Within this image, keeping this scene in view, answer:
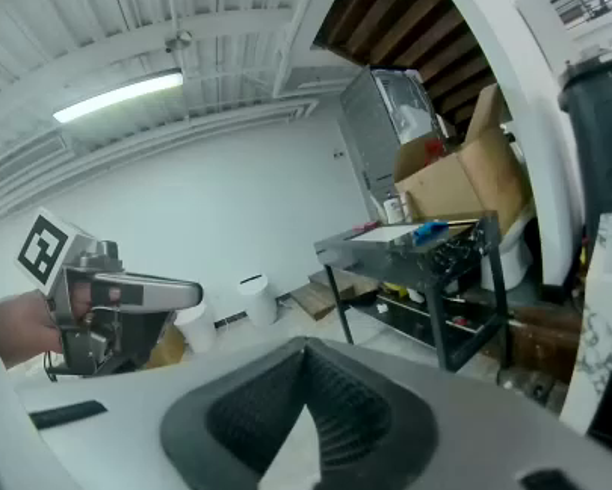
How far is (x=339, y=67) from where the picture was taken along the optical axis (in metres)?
2.491

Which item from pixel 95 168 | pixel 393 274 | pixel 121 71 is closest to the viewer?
pixel 393 274

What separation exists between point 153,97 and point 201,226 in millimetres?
1661

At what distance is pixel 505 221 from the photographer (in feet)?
2.804

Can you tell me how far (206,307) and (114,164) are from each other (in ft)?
7.324

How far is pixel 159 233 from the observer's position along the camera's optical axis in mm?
2649

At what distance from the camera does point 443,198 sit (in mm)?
1023

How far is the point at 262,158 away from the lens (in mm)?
3047

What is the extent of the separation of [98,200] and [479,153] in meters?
3.863

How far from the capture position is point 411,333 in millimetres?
1042

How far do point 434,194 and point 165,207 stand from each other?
116.75 inches

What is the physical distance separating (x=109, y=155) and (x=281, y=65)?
7.482 ft

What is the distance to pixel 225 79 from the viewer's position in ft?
7.226

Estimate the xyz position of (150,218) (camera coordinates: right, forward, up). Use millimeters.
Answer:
(-2012, 2611, 320)

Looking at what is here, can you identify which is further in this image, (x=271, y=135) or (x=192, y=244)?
(x=271, y=135)

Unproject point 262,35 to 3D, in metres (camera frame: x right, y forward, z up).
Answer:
(-0.430, 1.701, 2.028)

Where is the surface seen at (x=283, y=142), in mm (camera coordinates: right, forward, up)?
(-332, 3137, 1488)

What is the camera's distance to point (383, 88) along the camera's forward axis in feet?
4.600

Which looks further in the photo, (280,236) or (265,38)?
(280,236)

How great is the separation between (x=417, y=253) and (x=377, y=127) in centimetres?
129.6

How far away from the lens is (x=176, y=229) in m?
2.716

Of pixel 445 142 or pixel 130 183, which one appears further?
pixel 130 183

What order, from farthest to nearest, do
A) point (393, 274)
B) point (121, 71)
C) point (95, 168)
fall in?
point (95, 168)
point (121, 71)
point (393, 274)
